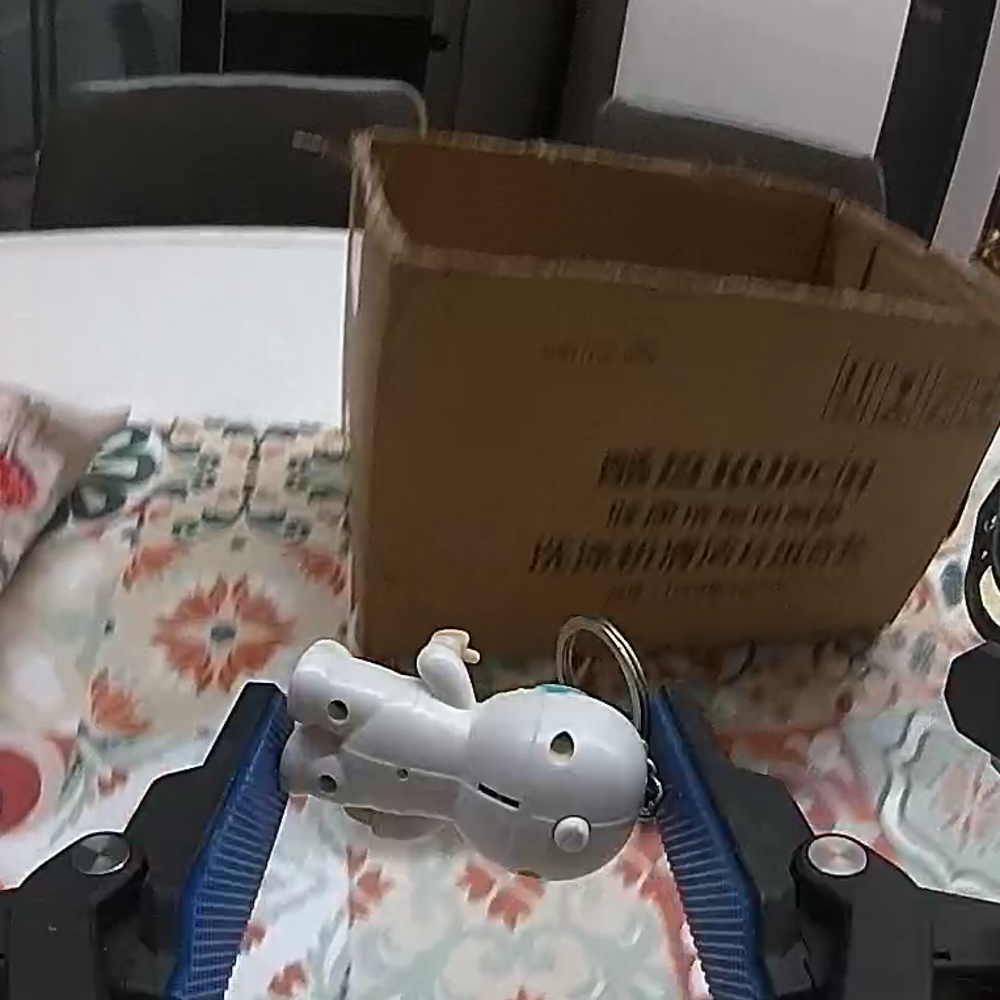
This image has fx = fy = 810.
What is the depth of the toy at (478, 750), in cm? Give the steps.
Real size ≈ 5.0 cm
Edges: (287, 695), (651, 800)
Size in the image = √((651 - 287)² + (800 - 695)²) = 379 px
Distance = focal length × real size / size in the image = 810 × 5.0 / 379 = 10.7 cm
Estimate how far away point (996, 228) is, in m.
2.28
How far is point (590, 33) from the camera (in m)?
1.24
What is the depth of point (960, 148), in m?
2.39
